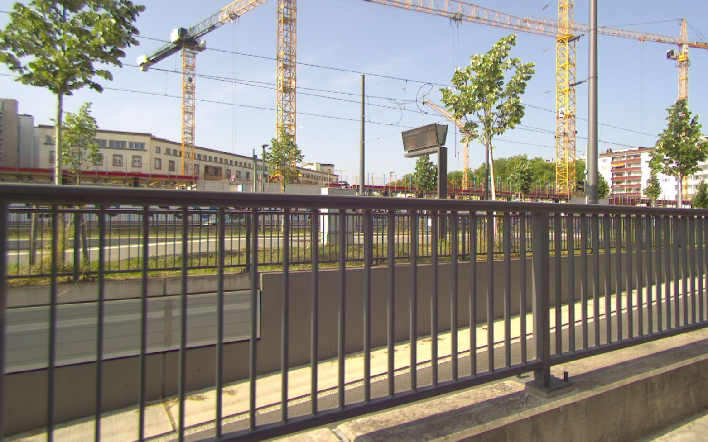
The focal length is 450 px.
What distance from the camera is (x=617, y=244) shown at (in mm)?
2944

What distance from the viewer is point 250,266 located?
27.2ft

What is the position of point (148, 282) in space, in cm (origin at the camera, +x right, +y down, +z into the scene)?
(-304, 87, 665)

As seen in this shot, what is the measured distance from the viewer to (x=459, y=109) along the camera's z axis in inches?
484

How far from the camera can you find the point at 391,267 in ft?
28.4

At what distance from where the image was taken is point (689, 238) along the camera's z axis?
3.52 metres

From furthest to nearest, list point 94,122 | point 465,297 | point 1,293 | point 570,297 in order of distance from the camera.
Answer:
point 94,122 > point 570,297 > point 465,297 > point 1,293

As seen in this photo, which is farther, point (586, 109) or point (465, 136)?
point (586, 109)

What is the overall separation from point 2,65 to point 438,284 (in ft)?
28.1

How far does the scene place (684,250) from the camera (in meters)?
3.46

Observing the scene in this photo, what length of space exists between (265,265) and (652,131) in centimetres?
1668

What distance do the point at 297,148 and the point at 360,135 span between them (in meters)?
4.75

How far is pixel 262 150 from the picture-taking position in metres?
25.0

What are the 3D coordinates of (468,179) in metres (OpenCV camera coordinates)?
(15.28, -5.34, 59.56)

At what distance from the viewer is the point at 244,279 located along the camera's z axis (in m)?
7.26

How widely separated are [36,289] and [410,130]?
10276mm

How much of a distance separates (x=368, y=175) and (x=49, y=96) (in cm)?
4512

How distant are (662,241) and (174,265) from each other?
744 centimetres

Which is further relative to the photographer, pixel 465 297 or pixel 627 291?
pixel 465 297

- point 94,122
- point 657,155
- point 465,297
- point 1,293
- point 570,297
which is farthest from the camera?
point 94,122

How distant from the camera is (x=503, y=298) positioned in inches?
414

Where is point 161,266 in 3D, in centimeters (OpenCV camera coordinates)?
(-348, 80, 810)

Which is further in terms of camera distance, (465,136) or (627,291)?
(465,136)
